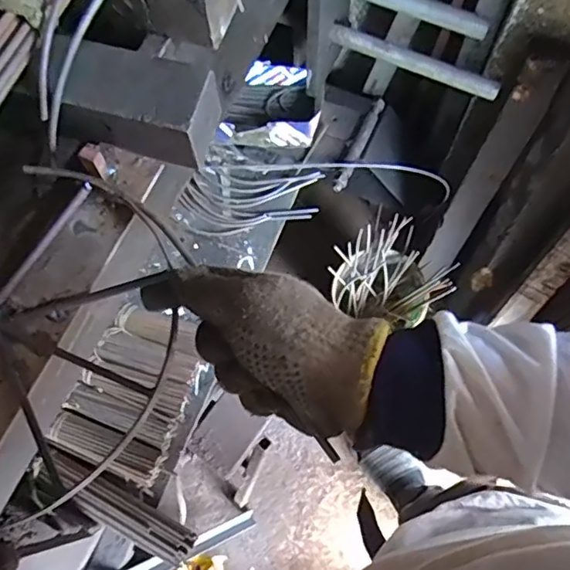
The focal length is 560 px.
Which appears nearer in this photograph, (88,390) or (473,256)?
(88,390)

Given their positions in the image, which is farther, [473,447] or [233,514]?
[233,514]

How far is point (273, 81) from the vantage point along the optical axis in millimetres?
1003

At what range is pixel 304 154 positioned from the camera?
100.2 cm

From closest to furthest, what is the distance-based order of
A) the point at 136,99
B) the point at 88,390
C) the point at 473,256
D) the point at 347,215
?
the point at 136,99, the point at 88,390, the point at 473,256, the point at 347,215

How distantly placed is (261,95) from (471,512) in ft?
2.580

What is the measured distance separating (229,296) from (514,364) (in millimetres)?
152

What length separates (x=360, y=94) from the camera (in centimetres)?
122.1

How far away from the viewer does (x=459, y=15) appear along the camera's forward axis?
2.249 ft

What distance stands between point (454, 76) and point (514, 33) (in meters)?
0.196

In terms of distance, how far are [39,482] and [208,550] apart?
1.497ft

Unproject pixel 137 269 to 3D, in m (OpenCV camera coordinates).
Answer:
(-0.250, -0.027, 0.950)

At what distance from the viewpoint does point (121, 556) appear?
93.1cm

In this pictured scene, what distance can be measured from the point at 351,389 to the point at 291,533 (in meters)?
0.989

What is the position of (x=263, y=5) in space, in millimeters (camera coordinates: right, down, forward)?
(-22, -288, 580)

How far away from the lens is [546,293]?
3.319 feet

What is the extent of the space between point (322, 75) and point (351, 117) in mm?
178

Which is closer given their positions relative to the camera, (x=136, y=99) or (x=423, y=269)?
(x=136, y=99)

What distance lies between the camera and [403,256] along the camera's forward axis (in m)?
1.151

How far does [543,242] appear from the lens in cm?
97.5

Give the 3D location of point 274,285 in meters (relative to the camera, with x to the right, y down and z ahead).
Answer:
(-0.006, 0.000, 0.300)

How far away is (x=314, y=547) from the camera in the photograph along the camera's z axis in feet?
3.773

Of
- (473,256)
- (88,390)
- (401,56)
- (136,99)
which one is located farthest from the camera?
(473,256)
